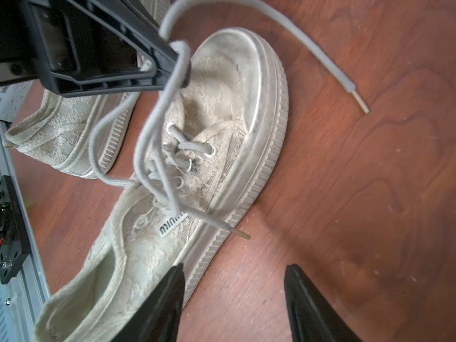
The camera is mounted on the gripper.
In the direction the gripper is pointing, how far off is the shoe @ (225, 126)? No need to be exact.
Approximately 7 cm

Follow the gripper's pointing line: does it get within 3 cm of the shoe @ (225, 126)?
No

